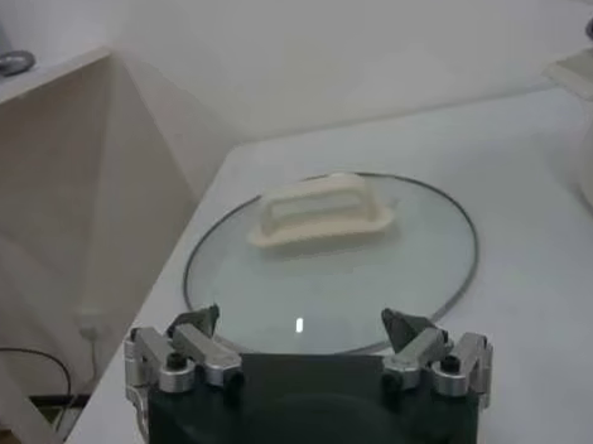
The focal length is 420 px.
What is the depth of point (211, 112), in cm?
71.4
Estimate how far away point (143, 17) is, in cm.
65.3
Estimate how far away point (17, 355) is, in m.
1.139
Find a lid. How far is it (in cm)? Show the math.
Position in the image: (302, 294)
Edges: (187, 302), (476, 237)
Apparent size = sqrt((476 - 187)^2 + (302 - 237)^2) = 296 px
Real size: about 26.6 cm
Depth = focal length * real size / apparent size = 420 * 26.6 / 296 = 37.7 cm
